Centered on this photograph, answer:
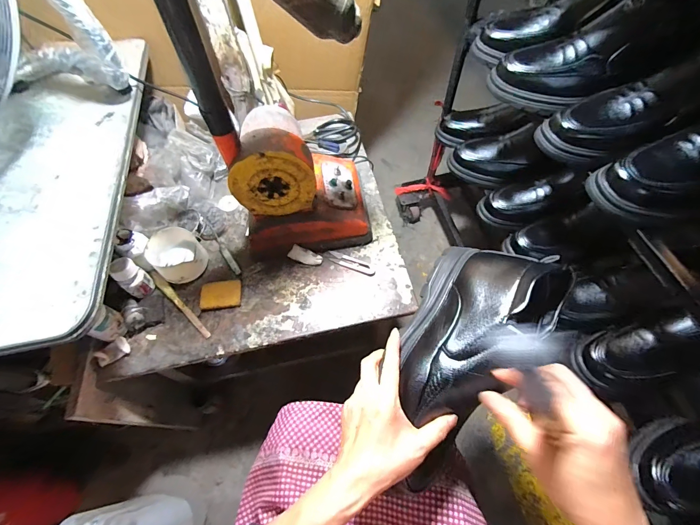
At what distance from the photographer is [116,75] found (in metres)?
0.532

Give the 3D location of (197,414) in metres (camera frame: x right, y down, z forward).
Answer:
(-0.384, 0.382, 0.808)

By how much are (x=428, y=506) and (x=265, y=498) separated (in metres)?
0.205

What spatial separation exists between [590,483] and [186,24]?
0.528m

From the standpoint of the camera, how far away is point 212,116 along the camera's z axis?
0.415 m

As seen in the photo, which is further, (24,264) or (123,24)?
(123,24)

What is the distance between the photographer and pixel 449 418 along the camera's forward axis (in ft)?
1.051

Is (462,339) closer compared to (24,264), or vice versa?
(462,339)

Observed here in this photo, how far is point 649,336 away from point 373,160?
1041 mm

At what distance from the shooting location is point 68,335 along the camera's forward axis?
36.7cm

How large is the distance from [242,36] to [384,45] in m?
2.072

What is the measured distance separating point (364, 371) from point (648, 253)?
383 mm

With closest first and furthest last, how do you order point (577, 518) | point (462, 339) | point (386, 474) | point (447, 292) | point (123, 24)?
point (577, 518) → point (386, 474) → point (462, 339) → point (447, 292) → point (123, 24)

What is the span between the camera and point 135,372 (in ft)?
1.729

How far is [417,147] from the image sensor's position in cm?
132.9

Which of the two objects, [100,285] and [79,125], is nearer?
[100,285]

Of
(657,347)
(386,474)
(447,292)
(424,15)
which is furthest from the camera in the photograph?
(424,15)

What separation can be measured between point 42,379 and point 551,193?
2.980 ft

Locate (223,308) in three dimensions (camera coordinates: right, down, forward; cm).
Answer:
(-22.9, 8.3, 58.2)

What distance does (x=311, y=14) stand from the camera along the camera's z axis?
1.128ft

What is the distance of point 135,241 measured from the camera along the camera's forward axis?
563 millimetres

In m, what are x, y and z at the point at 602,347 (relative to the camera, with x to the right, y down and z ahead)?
(0.400, 0.134, 0.508)

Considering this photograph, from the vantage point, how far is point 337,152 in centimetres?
74.1
